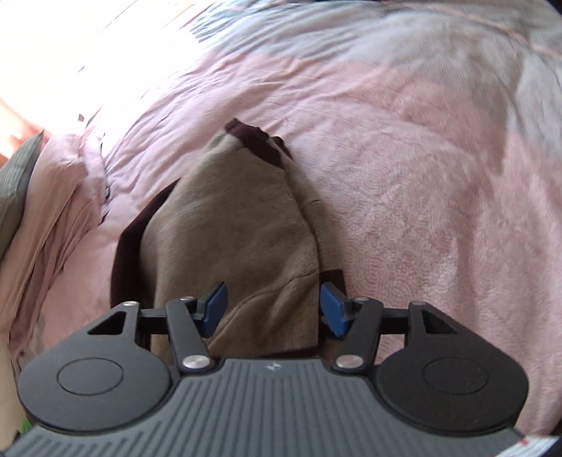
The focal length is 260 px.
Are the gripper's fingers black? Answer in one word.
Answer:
Yes
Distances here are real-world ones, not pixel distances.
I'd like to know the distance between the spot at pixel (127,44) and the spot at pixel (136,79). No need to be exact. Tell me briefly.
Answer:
Somewhere around 62 in.
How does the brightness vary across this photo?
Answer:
The upper left is brightly lit and washed out, while the rest is more softly lit.
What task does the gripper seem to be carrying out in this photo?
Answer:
It seems to be handling or folding a piece of greyish-brown cloth with dark trim.
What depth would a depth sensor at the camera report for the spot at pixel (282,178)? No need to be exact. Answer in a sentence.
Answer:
It's roughly 9 in from the lens.
